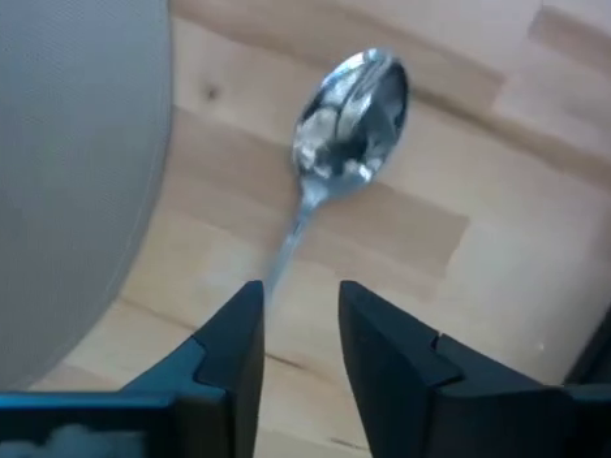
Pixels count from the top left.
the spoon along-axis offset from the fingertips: 7.2 cm
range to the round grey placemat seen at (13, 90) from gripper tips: 15.1 cm
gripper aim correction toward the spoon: right by 2.1 cm and up by 3.8 cm
